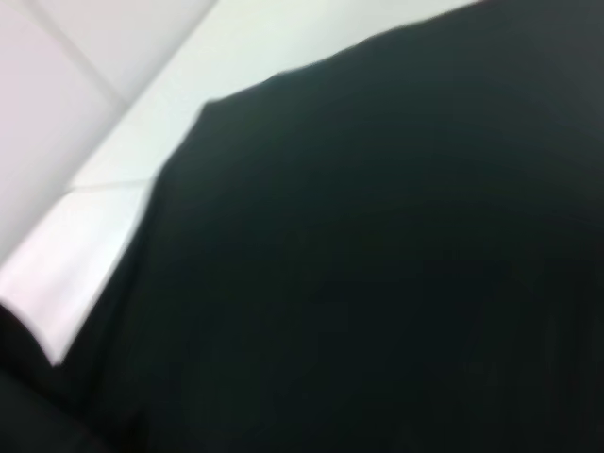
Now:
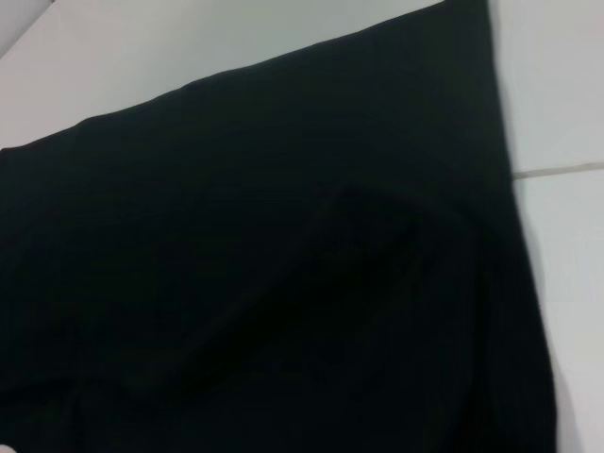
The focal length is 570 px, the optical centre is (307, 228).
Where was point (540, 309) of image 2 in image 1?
out of view
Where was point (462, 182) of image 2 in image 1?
out of view
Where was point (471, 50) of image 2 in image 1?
out of view
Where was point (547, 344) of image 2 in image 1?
out of view
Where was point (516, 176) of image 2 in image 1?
out of view
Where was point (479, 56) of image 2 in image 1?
out of view
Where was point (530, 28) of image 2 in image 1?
out of view
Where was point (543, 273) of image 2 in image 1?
out of view
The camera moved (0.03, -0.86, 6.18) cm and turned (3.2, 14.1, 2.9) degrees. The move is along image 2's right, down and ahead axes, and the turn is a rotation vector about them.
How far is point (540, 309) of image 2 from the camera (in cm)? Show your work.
In image 1: out of view, so can't triangulate
Depth by eye ≈ 26.8 cm
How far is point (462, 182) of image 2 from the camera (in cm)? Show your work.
In image 1: out of view, so can't triangulate
Depth by eye ≈ 33.6 cm
